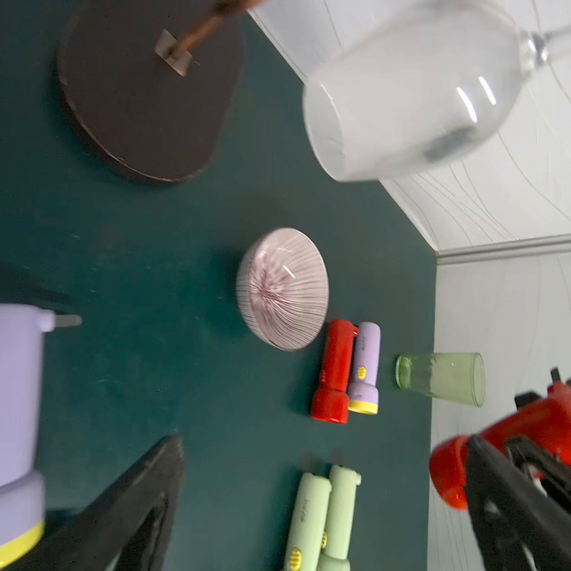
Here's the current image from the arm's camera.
The separation between the fingertips and the lilac flashlight at <363, 377> measures 0.373 meters.
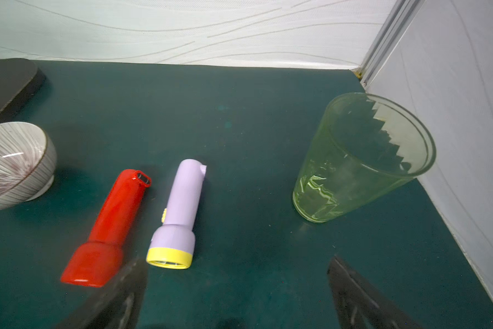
The separation between the fingertips and the red flashlight at <94, 264> measures 0.168 meters.
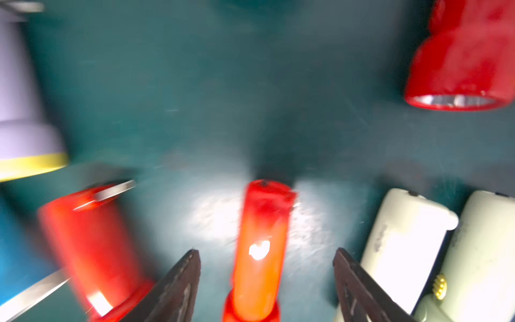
The separation between the fingertips and the red flashlight at <86, 234> measures 0.134 meters.
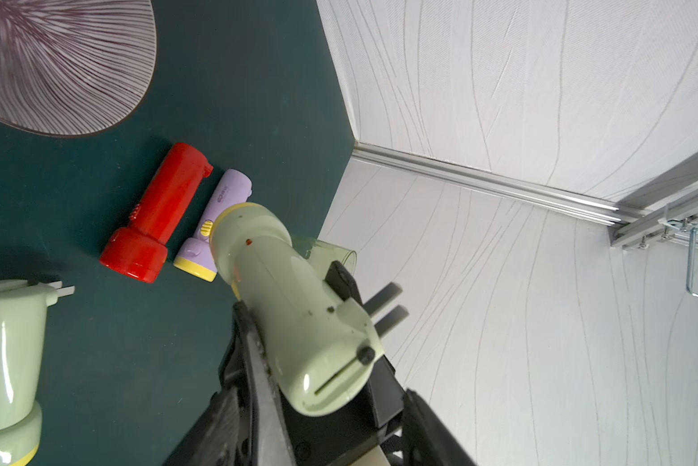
The separation between the fingertips and the lavender flashlight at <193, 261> measures 0.255 meters.
